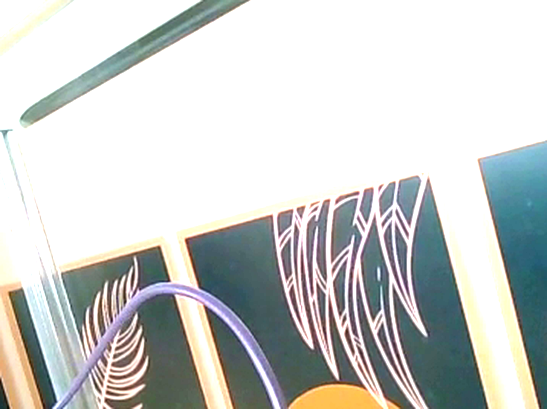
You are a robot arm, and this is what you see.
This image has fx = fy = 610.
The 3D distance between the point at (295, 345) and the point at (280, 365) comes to 35 millimetres.
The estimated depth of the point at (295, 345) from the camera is 633 millimetres.
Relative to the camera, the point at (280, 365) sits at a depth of 650 millimetres.
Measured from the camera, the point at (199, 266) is 699 millimetres away.
